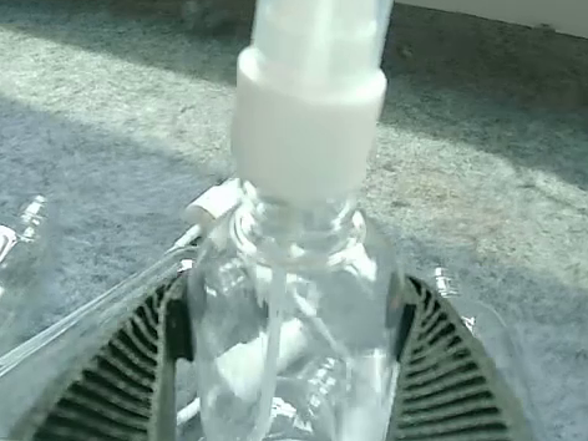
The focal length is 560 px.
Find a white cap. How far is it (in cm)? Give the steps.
Location: (310, 79)
Edges: (254, 30), (382, 48)
Apparent span = sqrt((382 - 254)^2 + (48 - 30)^2) = 129 px
Physical span ≈ 1.7 cm
Depth = focal length * physical span / apparent span = 560 * 1.7 / 129 = 7.4 cm
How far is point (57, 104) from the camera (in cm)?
35.2
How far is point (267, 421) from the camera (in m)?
0.107
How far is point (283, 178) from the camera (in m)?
0.080
